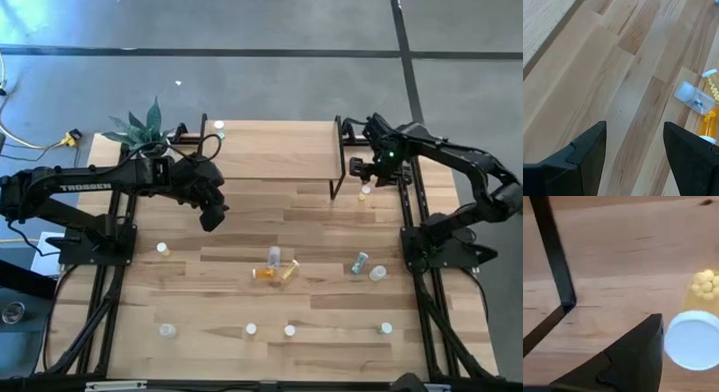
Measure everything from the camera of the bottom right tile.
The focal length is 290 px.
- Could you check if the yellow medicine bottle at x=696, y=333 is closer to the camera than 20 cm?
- yes
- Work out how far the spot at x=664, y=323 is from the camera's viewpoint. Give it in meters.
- 0.196 m
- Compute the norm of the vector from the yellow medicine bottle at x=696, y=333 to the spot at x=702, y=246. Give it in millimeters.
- 69 mm
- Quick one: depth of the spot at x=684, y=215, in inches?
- 6.4 in
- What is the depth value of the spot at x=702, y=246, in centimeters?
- 16.6 cm
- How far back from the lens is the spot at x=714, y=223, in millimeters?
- 157 mm
